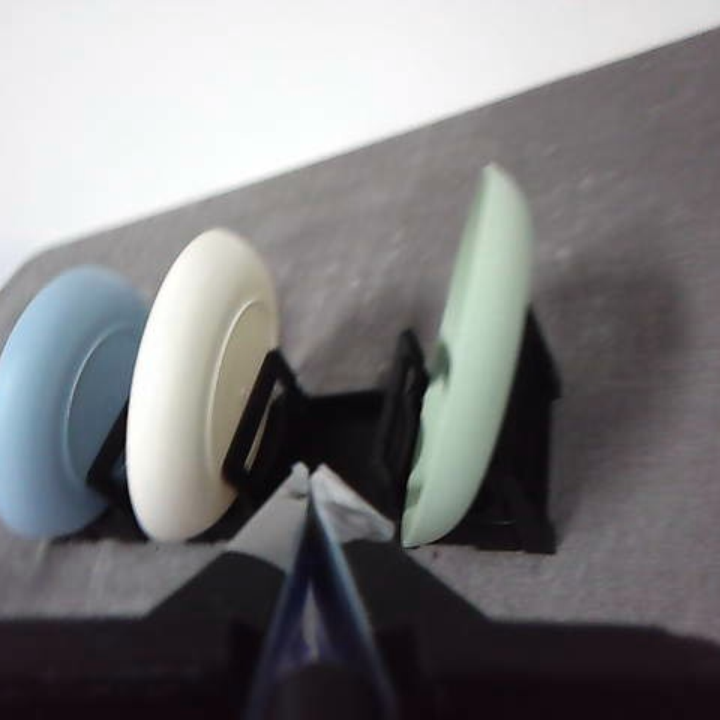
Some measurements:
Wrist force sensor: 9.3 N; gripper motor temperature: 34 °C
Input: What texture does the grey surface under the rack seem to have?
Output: A fabric-like texture
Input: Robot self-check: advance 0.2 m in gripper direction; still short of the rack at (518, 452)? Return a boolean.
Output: false
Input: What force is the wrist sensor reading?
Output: 9.3 N
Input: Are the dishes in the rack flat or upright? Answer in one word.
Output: Upright
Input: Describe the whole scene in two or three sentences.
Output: A black rack holds a blue, a cream and a pale green dish on a grey surface. The tips of a gripper reach in from the bottom of the view, and the area beyond the surface is white.
